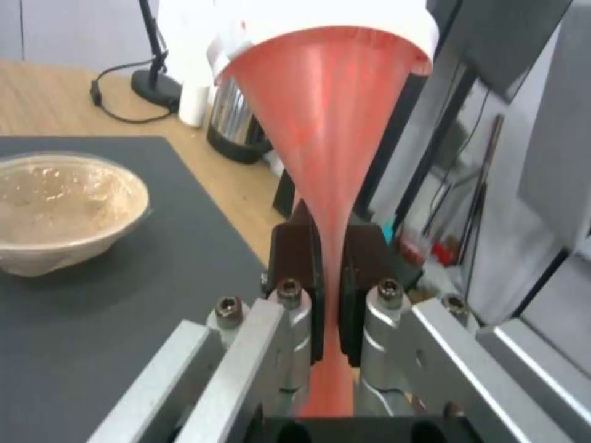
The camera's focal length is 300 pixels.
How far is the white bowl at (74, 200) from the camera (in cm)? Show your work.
True span ≈ 14.4 cm
Edges: (74, 154), (74, 263)
Span in the image = 263 − 154 = 109 px
Distance from the camera = focal length × true span ÷ span in the image = 300 × 14.4 ÷ 109 = 39.6 cm
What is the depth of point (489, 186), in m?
2.430
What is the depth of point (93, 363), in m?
0.338
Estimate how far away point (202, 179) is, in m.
0.681
